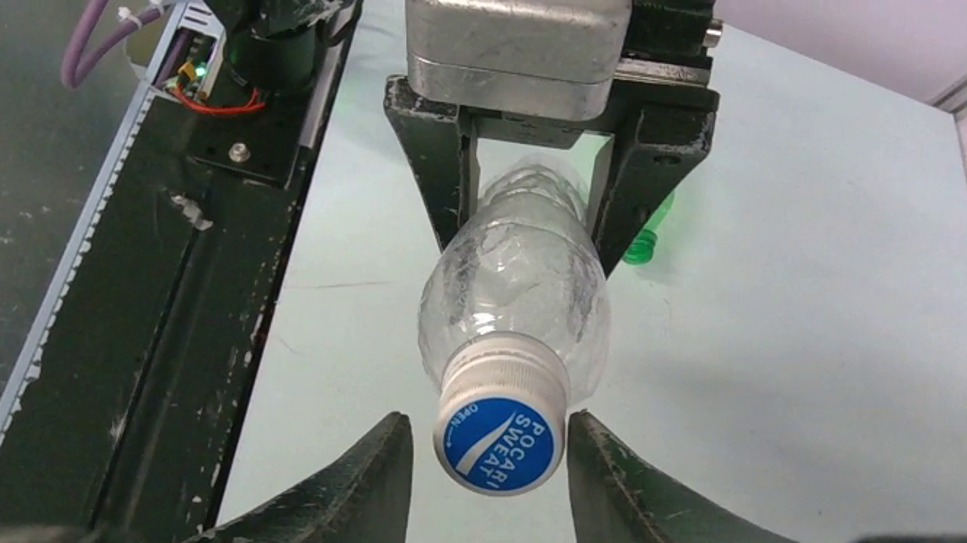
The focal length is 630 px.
Q1. Measure the gap from the fingertips to the white cap. Use millimeters. No need to be exact. Spell it out.
A1. Sixteen millimetres.

